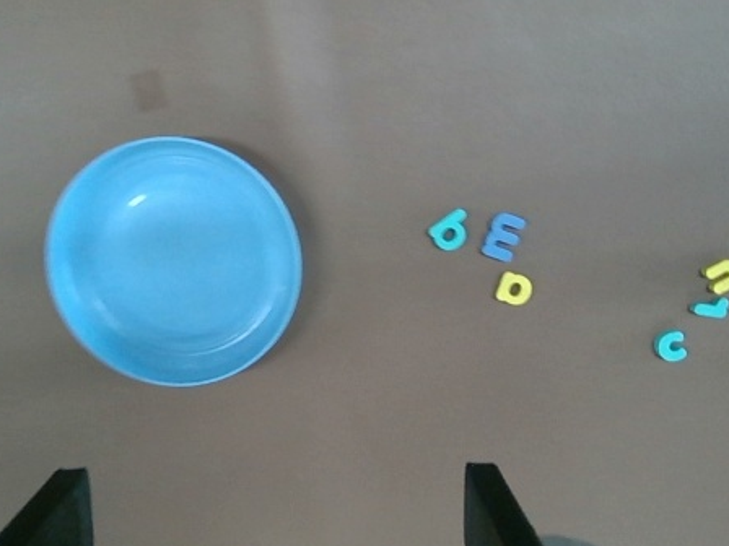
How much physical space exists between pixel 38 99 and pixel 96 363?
0.22 meters

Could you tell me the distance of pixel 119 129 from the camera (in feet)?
1.56

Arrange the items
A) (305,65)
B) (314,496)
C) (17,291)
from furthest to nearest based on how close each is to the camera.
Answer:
(314,496) > (17,291) > (305,65)

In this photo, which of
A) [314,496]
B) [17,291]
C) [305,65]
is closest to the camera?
[305,65]

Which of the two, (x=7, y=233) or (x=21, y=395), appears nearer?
(x=7, y=233)

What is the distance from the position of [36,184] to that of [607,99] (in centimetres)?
45.1

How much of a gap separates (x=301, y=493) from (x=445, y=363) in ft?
0.56

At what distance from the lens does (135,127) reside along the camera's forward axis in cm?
47.5

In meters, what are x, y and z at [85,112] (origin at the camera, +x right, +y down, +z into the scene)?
(-0.217, -0.124, 0.470)

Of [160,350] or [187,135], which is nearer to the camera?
[187,135]

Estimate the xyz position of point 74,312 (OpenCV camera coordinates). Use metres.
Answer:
(-0.231, 0.032, 0.488)

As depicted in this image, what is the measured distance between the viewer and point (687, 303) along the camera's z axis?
529mm

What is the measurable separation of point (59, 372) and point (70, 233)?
127 millimetres

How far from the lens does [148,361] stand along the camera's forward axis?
1.665 ft

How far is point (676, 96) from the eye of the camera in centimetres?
48.9

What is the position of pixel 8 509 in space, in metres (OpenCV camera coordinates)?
(-0.317, 0.211, 0.549)

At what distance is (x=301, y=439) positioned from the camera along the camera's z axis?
543 millimetres

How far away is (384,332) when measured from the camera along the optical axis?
524 mm

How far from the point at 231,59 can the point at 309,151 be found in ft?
0.30

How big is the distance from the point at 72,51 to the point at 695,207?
500 mm

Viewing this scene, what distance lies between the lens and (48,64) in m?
0.46

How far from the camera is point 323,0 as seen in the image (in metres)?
0.46

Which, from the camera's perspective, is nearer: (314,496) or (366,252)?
(366,252)
